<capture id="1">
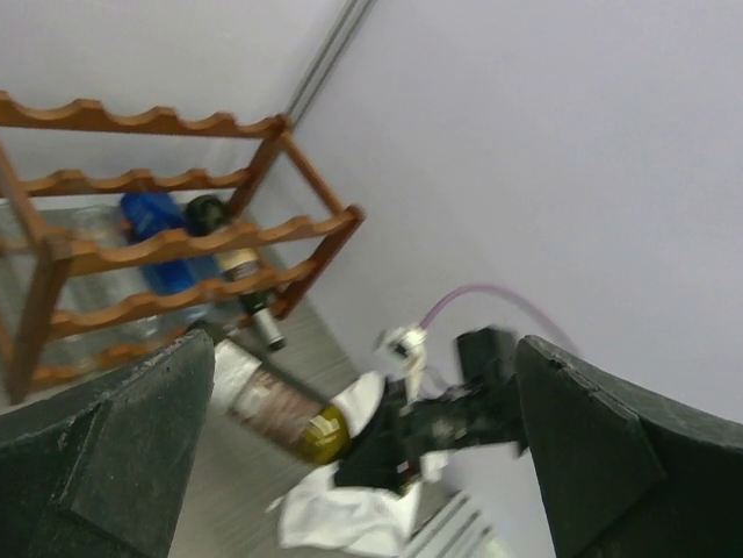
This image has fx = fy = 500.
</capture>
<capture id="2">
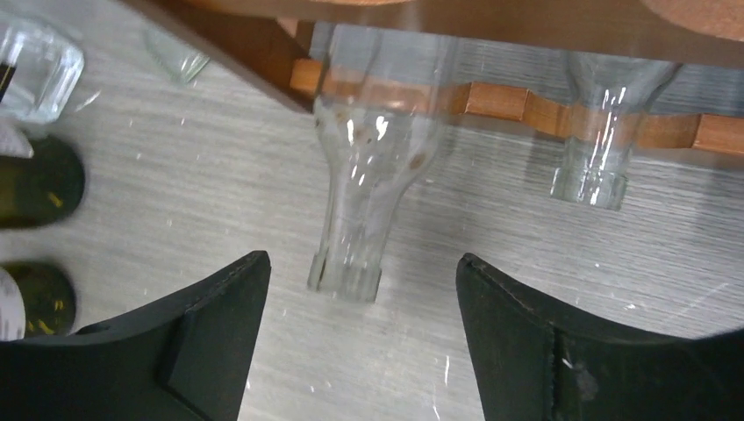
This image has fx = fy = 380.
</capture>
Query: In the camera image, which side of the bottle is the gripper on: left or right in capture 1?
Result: Right.
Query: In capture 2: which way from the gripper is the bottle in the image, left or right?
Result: Left.
